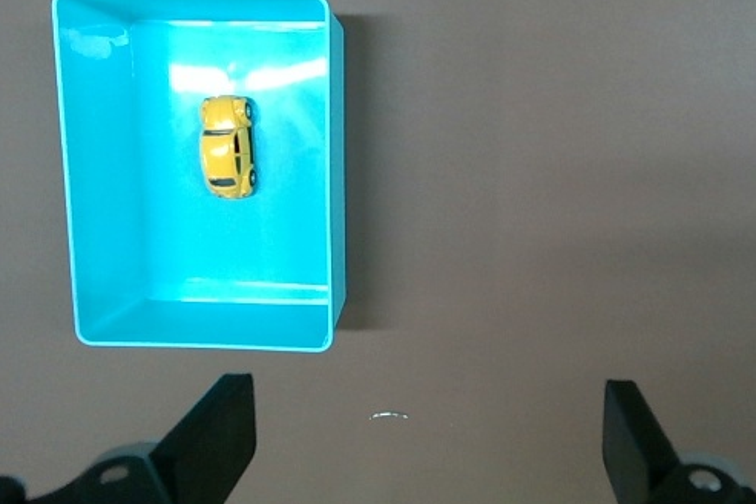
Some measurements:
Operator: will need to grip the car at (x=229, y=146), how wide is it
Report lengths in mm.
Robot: Approximately 49 mm.
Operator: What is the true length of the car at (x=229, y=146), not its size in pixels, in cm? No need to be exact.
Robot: around 10 cm
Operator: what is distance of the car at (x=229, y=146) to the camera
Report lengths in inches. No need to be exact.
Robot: Roughly 23 in.
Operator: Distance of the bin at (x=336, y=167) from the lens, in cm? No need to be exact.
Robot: 57 cm or so.
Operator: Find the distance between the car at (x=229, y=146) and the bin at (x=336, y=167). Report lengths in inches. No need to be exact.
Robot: Close to 4 in.
